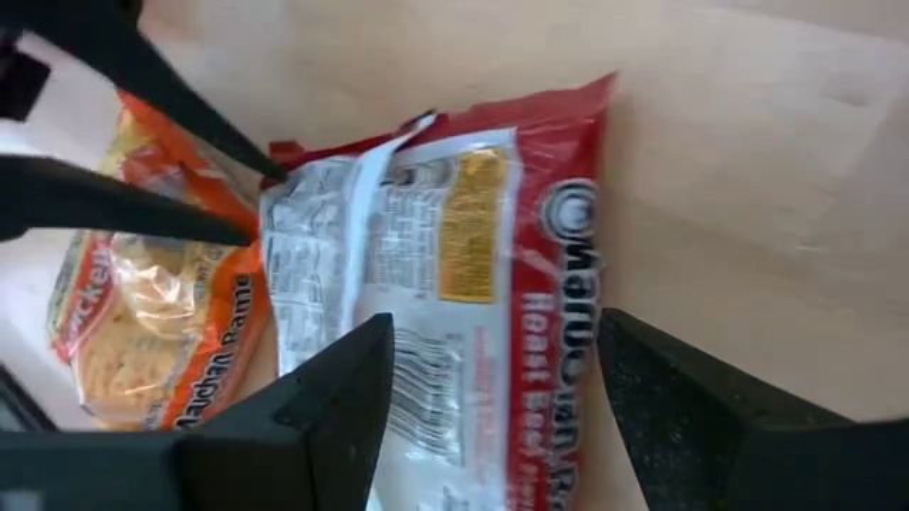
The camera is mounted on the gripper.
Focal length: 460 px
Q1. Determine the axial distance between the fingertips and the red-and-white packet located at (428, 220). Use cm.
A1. Looks like 1.3 centimeters.

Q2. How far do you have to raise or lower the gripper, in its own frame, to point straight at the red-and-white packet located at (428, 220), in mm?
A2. It's 24 millimeters up.

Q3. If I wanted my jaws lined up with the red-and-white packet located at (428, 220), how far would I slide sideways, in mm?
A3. Estimate: 17 millimeters left.

